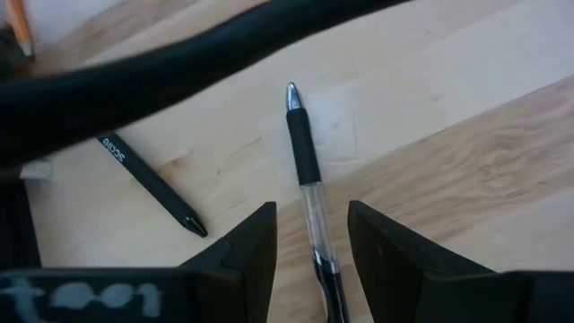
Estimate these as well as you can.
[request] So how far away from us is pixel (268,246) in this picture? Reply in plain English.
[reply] Close to 8.3 cm.
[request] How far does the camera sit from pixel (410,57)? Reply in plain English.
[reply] The depth is 15.2 cm.
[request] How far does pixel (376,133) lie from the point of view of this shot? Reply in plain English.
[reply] Looks like 15.2 cm.
